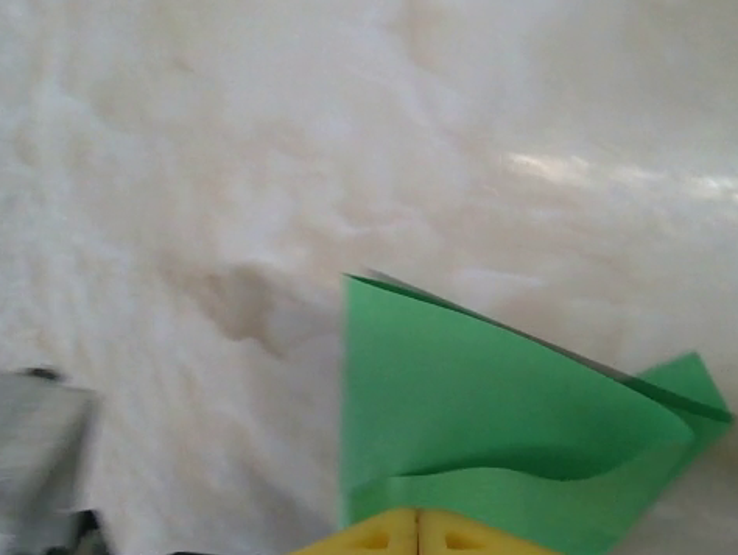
In camera coordinates, point (600, 365) has a depth of 4 inches.
Comparing the sheet at (492, 412) with point (251, 77), the nearer to the camera is the sheet at (492, 412).
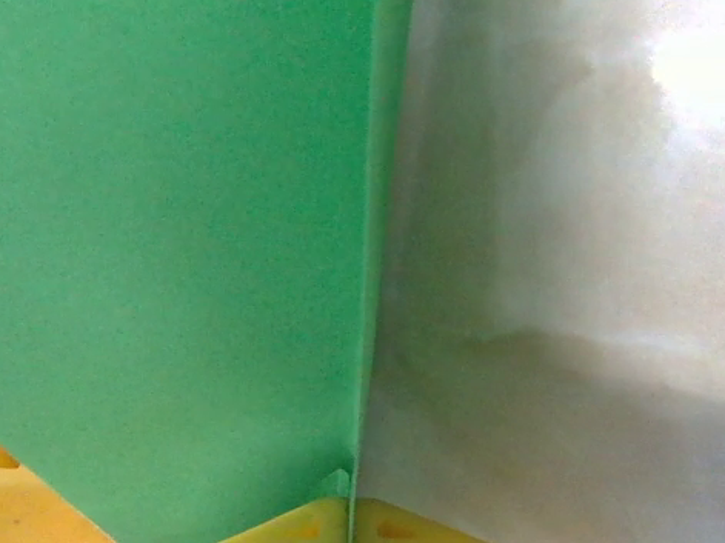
In camera coordinates, the green sheet at (116, 202) has a depth of 3 inches.
Comparing point (413, 456) with point (120, 193), the nearer to the camera is point (120, 193).
